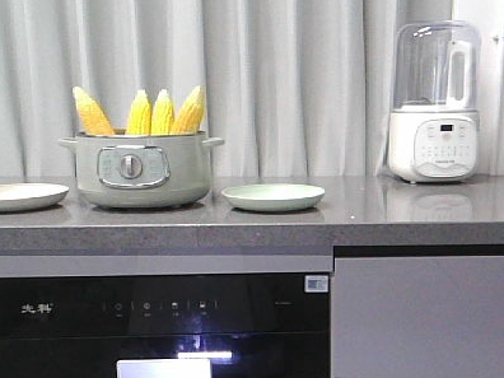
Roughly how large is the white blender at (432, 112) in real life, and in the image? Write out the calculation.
Physical span: about 36.1 cm
Edge pixels: (432, 181), (434, 23)
Span in the image = sqrt((434 - 432)^2 + (181 - 23)^2) = 158 px
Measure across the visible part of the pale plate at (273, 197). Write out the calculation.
Physical span: about 17.5 cm
Edge pixels: (225, 197), (321, 197)
Span in the image = 321 - 225 = 96 px
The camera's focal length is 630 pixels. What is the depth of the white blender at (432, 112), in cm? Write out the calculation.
Distance = focal length * physical span / span in the image = 630 * 36.1 / 158 = 143.9 cm
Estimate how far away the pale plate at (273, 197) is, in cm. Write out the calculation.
Distance = focal length * physical span / span in the image = 630 * 17.5 / 96 = 114.8 cm
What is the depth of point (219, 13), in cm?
156.6
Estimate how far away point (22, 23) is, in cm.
154.4
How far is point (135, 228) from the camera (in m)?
1.039
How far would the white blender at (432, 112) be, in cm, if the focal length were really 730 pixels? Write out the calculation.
Distance = focal length * physical span / span in the image = 730 * 36.1 / 158 = 166.8 cm
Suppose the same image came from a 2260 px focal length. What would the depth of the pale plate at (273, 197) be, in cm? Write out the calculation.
Distance = focal length * physical span / span in the image = 2260 * 17.5 / 96 = 412.0 cm
